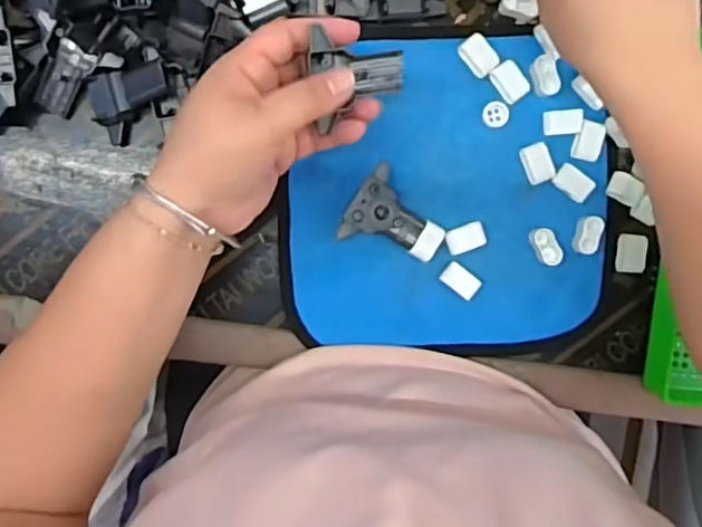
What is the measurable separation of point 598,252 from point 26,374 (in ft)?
1.16

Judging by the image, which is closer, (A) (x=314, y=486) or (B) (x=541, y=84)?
(A) (x=314, y=486)

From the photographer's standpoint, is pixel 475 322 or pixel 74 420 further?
pixel 475 322

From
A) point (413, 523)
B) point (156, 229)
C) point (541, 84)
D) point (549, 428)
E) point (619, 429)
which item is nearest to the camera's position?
point (413, 523)

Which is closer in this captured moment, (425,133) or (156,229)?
(156,229)

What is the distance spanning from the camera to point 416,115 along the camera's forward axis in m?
0.43

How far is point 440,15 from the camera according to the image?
42.8 centimetres

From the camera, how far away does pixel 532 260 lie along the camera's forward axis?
436 mm

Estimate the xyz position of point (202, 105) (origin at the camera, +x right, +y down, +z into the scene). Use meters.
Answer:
(-0.073, -0.077, 0.315)

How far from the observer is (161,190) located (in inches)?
12.37

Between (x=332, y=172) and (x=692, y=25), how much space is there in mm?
225

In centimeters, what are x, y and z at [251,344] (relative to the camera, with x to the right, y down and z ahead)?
(-6.7, 5.5, 43.5)

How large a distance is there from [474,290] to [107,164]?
0.26 m

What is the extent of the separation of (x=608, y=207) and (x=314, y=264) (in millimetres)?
205

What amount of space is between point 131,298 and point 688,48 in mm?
305

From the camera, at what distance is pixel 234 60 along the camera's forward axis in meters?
0.33

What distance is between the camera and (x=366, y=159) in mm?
436

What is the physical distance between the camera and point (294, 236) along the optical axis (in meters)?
0.44

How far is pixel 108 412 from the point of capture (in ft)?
1.13

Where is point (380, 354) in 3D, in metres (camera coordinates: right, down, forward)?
(0.019, 0.061, 0.431)

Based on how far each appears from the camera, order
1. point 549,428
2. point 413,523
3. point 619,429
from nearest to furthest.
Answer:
point 413,523
point 549,428
point 619,429

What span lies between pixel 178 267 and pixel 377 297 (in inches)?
6.17

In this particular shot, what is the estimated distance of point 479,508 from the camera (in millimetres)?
276
